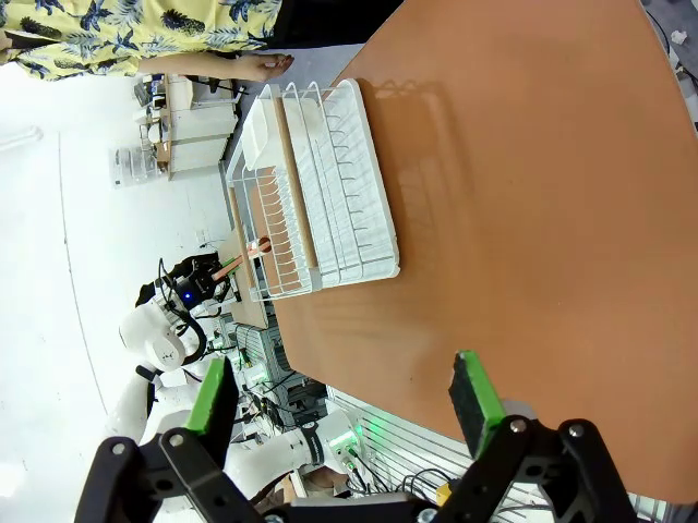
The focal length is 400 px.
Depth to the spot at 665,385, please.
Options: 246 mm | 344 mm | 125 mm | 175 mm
246 mm
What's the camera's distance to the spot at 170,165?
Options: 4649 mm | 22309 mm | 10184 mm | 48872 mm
4649 mm
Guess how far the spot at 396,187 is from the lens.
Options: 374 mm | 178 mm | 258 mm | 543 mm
543 mm
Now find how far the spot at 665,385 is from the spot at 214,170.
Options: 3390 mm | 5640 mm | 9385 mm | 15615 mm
5640 mm
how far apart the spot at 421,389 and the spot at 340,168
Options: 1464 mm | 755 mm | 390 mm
390 mm
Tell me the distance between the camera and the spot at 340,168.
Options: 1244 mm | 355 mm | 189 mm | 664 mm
664 mm
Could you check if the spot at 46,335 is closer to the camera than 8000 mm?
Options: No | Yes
Yes
